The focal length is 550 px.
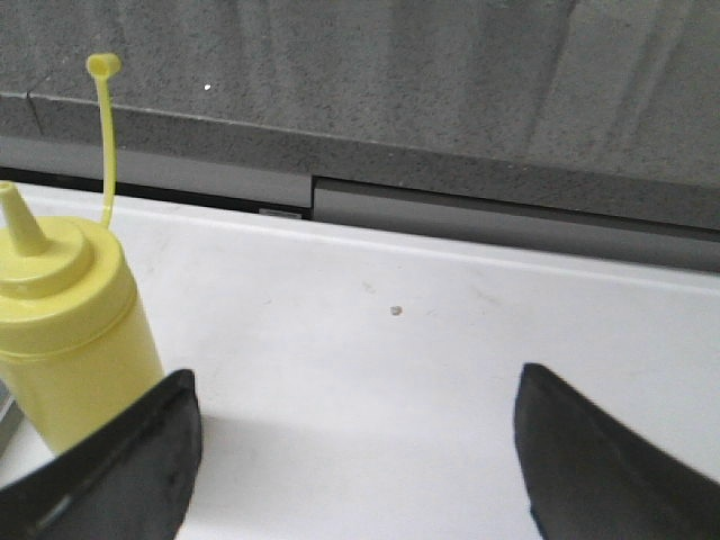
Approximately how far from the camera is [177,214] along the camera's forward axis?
0.49 metres

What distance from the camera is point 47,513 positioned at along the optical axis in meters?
0.07

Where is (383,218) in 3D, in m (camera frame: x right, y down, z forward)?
(0.024, -0.035, 0.499)

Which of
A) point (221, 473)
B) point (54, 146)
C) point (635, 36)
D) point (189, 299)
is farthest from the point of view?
point (635, 36)

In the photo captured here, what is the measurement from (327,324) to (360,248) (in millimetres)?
90

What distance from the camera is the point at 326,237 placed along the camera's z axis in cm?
48.3

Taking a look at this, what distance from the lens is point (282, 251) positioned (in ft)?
1.53

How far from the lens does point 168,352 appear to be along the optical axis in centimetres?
38.6

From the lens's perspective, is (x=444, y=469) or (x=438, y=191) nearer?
(x=444, y=469)

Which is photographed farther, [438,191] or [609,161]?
[438,191]

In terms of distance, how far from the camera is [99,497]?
0.236 ft

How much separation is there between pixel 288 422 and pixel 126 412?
0.908 feet

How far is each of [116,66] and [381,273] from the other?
26.6cm

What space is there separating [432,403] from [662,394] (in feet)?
0.54

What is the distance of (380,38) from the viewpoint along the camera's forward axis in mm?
568

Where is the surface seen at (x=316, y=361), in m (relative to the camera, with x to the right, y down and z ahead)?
(-0.028, 0.074, 0.390)

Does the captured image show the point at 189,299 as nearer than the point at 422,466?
No

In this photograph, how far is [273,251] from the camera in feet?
1.53

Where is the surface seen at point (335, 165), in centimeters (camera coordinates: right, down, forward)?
(-1.7, -7.3, 44.4)

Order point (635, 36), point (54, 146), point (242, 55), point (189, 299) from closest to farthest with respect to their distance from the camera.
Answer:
point (189, 299), point (54, 146), point (242, 55), point (635, 36)

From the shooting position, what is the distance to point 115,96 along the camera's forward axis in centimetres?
44.3

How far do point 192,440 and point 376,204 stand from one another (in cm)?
39.4
